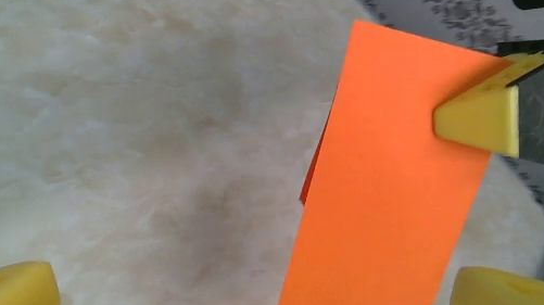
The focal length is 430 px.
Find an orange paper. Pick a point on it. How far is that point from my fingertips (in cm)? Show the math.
Where the fingertips would meet: pixel (255, 285), depth ~ 9.4 cm
Orange paper: pixel (392, 188), depth ~ 21.3 cm
Ahead = object depth - fingertip depth = 21.3 - 9.4 = 11.9 cm
Right of the fingertips ~ 7.0 cm
Down from the fingertips ~ -0.5 cm
Straight-line distance = sqrt(ahead**2 + right**2 + down**2) = sqrt(11.9**2 + 7.0**2 + (-0.5)**2) = 13.8 cm
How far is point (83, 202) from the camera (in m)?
0.334
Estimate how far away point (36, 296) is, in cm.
8.6
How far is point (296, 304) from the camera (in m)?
0.222
